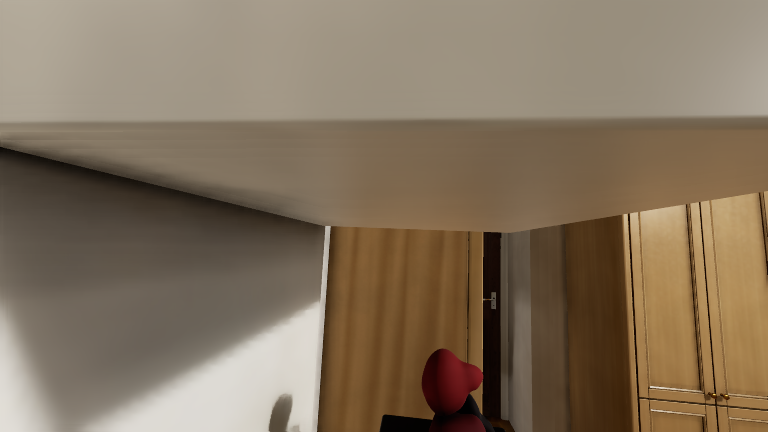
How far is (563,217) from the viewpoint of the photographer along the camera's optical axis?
168 millimetres

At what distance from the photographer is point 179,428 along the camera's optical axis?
14.1 centimetres

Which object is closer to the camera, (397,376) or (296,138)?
(296,138)

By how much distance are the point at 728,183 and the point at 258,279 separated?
238 mm

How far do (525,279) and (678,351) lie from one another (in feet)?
2.859

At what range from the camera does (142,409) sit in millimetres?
121

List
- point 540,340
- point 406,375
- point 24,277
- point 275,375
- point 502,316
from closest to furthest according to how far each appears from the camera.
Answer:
point 24,277 < point 275,375 < point 406,375 < point 540,340 < point 502,316

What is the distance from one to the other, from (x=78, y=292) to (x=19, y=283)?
1.6 centimetres

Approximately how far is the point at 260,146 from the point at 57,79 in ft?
0.151

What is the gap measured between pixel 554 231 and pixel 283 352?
7.511 feet

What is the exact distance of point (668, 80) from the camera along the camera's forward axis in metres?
0.048

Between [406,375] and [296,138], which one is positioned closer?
[296,138]

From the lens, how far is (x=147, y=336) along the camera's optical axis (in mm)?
122

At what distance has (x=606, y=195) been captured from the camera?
0.102 m

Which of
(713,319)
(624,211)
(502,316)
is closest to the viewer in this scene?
(624,211)

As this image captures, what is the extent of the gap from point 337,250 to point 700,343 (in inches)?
77.21

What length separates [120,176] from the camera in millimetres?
109

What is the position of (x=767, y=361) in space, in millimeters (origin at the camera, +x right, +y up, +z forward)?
(1867, -708, 1355)

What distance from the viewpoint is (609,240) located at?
1.600 metres

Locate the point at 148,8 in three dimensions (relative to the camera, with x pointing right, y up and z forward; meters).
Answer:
(-0.052, 0.046, 0.062)

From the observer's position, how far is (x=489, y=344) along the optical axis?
2519mm

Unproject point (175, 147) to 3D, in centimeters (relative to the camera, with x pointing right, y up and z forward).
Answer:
(-5.2, 1.7, 7.0)
